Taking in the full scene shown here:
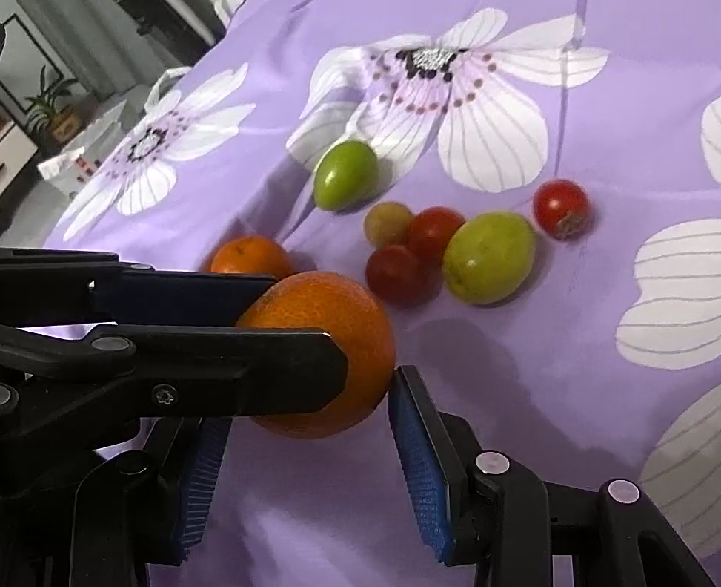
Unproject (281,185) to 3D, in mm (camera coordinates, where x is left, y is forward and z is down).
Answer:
(45, 257, -62)

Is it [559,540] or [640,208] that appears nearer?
[559,540]

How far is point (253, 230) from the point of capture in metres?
0.250

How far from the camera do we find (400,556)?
0.428 ft

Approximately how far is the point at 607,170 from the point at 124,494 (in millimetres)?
227

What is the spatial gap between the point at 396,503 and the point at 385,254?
103 mm

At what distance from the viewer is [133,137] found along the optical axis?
0.423 meters

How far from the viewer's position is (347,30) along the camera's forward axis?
0.390m

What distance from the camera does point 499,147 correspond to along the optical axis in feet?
0.770

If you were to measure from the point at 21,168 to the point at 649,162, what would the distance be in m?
2.000

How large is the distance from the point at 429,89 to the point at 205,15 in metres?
1.251

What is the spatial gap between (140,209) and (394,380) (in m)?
0.282

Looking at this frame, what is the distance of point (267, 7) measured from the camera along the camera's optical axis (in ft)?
1.691

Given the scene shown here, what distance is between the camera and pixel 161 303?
14.0 centimetres

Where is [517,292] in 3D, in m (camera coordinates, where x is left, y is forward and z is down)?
(-0.065, 0.182, 0.000)

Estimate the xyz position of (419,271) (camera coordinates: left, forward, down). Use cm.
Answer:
(-2.5, 19.5, -0.9)

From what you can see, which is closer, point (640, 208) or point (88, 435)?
point (88, 435)

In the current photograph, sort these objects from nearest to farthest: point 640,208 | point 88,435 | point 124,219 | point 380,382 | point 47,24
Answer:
point 88,435, point 380,382, point 640,208, point 124,219, point 47,24

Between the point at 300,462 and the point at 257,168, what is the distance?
19.0 centimetres

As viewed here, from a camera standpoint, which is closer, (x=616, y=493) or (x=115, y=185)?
(x=616, y=493)

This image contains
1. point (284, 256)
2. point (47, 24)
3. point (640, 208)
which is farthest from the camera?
point (47, 24)

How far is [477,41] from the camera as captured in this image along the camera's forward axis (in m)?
0.302

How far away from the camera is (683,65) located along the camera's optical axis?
7.12 inches
